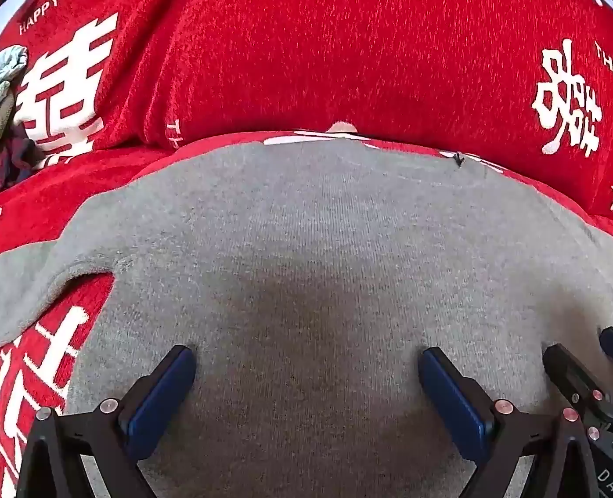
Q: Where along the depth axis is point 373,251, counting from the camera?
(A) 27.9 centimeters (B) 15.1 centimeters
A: B
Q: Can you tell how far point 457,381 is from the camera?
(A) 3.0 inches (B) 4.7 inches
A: A
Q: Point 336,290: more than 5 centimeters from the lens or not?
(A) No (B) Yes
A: B
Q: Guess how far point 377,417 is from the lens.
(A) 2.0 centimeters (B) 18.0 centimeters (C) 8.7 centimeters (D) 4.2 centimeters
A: C
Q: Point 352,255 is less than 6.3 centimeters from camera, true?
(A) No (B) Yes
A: A
